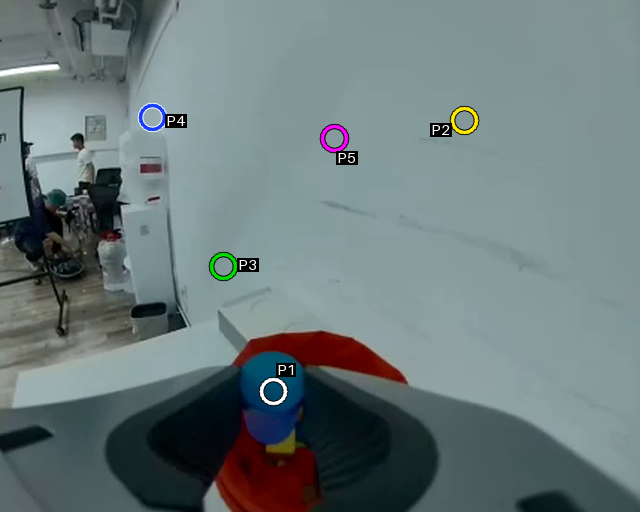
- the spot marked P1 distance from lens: 0.10 meters
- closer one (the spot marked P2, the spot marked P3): The spot marked P2
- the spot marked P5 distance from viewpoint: 0.33 meters
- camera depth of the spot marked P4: 1.23 meters
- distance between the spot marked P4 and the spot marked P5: 1.76 meters
